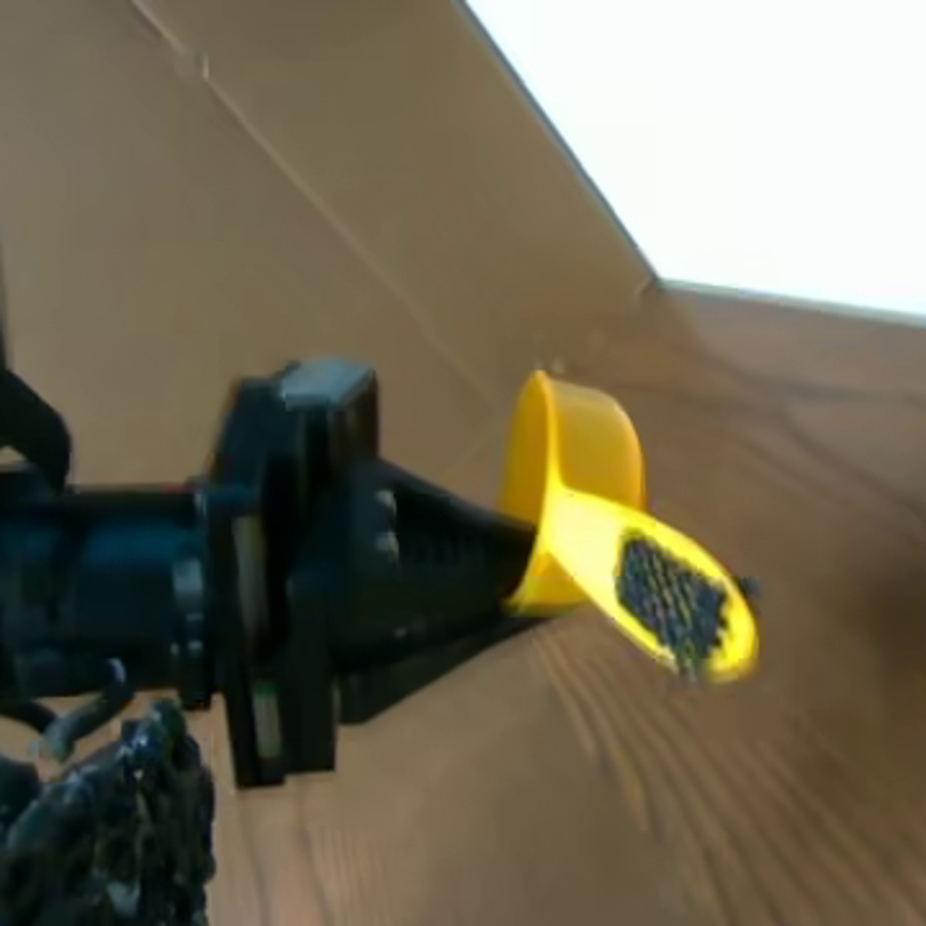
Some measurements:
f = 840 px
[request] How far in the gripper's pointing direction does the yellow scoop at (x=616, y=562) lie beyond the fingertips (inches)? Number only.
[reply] 2.7
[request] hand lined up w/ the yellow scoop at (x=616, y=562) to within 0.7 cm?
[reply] No
